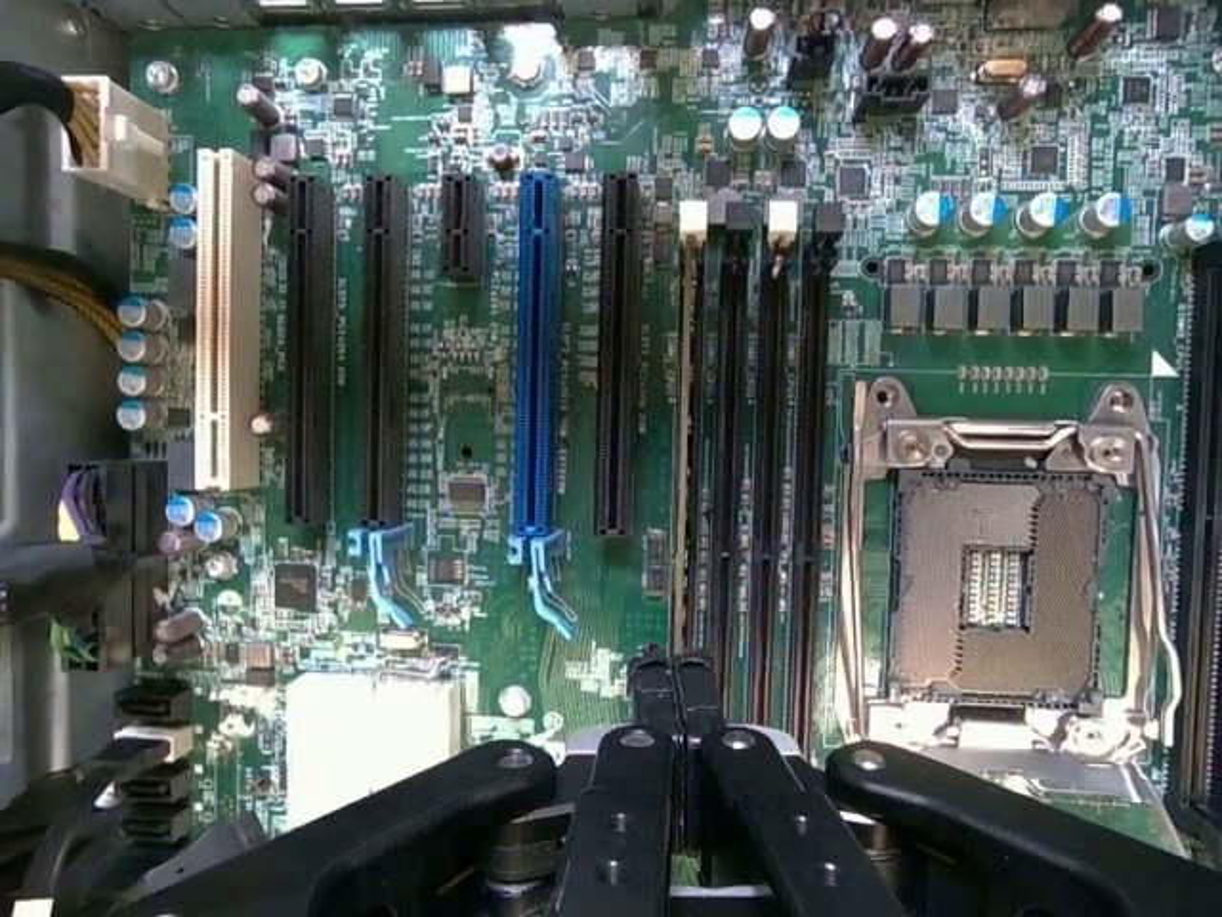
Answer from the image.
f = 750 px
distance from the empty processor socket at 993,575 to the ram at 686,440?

8.3 centimeters

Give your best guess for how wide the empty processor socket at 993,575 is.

4.7 centimeters

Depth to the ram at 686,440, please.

19.1 centimeters

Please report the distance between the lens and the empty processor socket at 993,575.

18.6 centimeters

